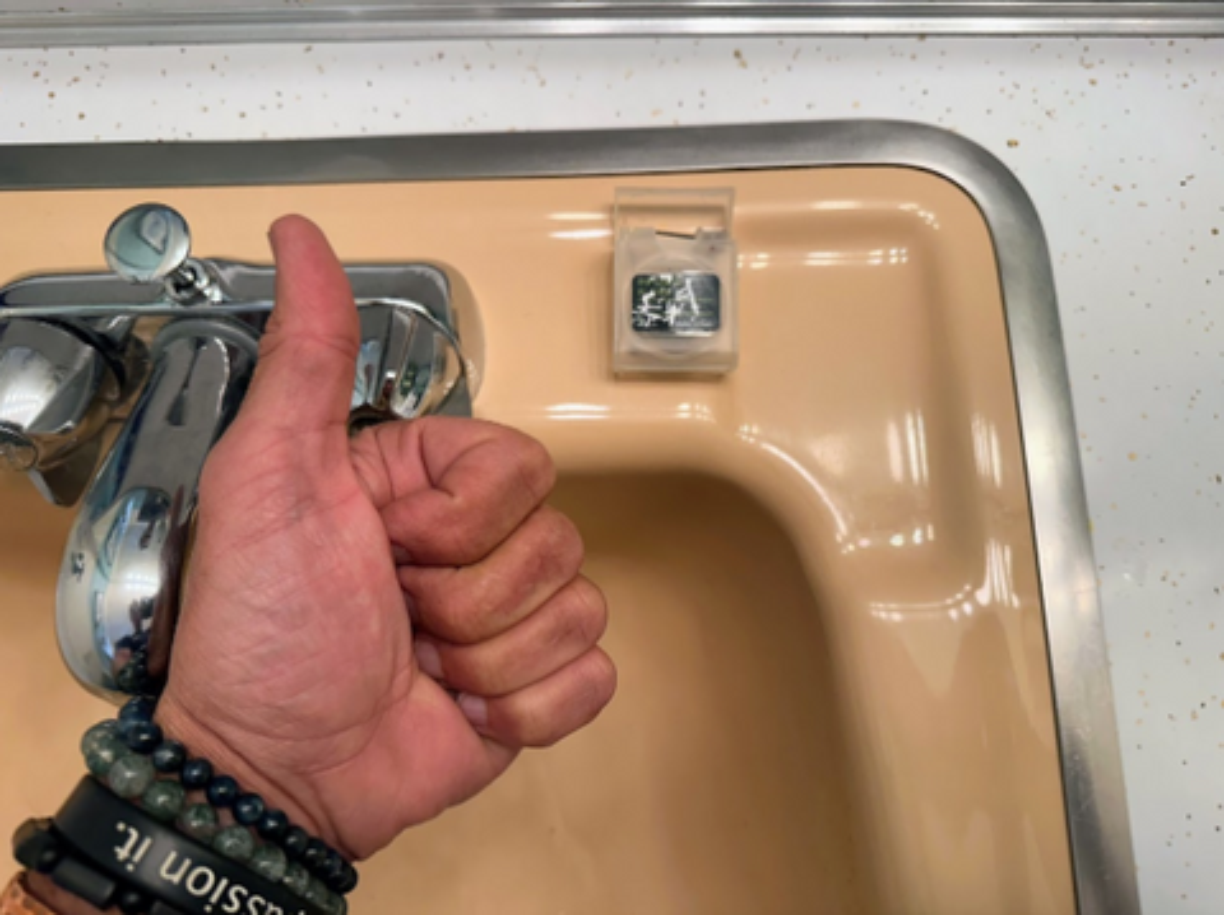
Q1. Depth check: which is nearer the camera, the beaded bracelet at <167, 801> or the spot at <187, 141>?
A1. beaded bracelet at <167, 801>

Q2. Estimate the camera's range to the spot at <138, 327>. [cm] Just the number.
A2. 33.4

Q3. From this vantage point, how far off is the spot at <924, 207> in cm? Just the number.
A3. 37.1

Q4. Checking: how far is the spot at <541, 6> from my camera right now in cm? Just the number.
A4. 40.8

